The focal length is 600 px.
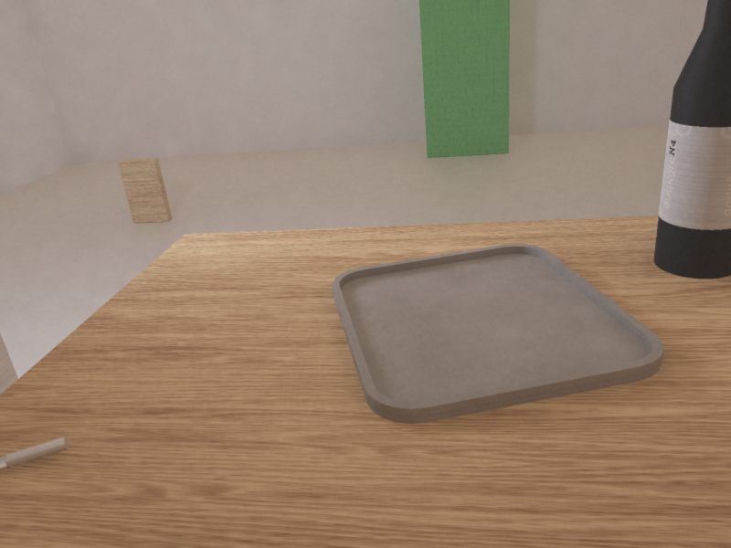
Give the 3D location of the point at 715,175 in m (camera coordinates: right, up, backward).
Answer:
(0.248, 0.070, -0.424)

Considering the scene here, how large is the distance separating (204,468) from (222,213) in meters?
2.651

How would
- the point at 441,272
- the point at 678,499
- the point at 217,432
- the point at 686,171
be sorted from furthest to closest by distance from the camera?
the point at 441,272, the point at 686,171, the point at 217,432, the point at 678,499

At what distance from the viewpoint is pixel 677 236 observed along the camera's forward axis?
0.456 metres

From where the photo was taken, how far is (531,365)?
0.368 m

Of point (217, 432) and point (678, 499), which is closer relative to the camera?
point (678, 499)

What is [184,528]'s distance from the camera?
0.279 metres

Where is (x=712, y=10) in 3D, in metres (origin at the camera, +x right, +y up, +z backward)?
(0.233, 0.177, -0.403)

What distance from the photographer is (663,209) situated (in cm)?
46.4

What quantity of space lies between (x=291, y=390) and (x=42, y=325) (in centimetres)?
185.5

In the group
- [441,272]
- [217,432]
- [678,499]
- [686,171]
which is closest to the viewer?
[678,499]

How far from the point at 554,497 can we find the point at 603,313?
0.179 meters

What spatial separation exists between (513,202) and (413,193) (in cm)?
49.5

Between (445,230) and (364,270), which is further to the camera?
(445,230)

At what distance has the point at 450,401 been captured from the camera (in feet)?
1.087

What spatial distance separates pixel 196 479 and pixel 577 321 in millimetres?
264

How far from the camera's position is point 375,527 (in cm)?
26.9

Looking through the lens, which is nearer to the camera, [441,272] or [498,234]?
[441,272]

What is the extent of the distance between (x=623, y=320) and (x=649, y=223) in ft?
0.700

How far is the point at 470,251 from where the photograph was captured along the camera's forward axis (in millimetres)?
521

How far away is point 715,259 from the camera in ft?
1.473

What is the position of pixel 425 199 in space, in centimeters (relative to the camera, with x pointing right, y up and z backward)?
(27.7, 34.5, -277.1)

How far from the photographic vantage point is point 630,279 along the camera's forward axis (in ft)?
1.530
